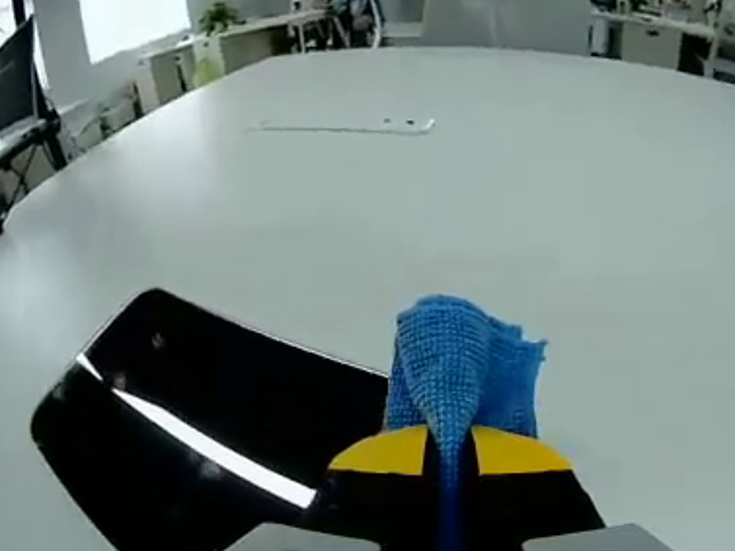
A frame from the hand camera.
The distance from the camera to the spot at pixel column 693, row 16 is 208.9 centimetres.
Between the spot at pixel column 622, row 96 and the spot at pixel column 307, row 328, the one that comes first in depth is the spot at pixel column 307, row 328.
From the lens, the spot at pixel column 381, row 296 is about 25.6 centimetres away.
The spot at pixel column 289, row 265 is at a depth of 29.7 centimetres.
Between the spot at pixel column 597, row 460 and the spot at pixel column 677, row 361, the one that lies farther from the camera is the spot at pixel column 677, row 361.
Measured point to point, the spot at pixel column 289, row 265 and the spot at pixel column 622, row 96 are 59.0 centimetres apart.
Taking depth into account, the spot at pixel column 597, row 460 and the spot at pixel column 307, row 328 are 17.5 centimetres apart.
